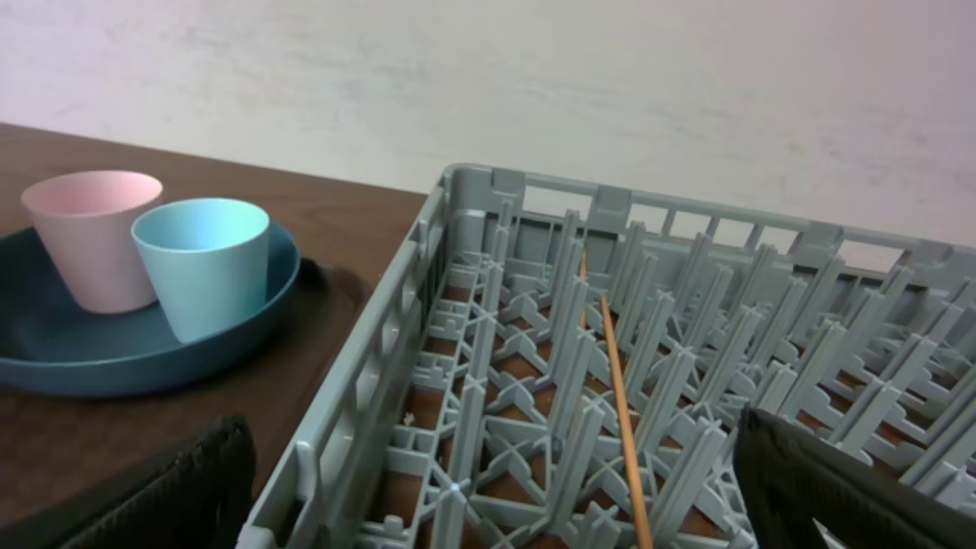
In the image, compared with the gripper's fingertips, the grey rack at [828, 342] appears higher.
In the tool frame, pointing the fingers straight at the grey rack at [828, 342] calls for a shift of 22 centimetres to the right and 10 centimetres down.
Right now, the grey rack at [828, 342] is 31 centimetres from the gripper tips.
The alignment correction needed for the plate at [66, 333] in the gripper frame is 28 centimetres to the left and 10 centimetres down.
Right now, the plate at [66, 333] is 36 centimetres from the gripper tips.
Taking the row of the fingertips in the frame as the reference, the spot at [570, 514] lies below it.
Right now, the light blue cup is 31 centimetres from the gripper tips.
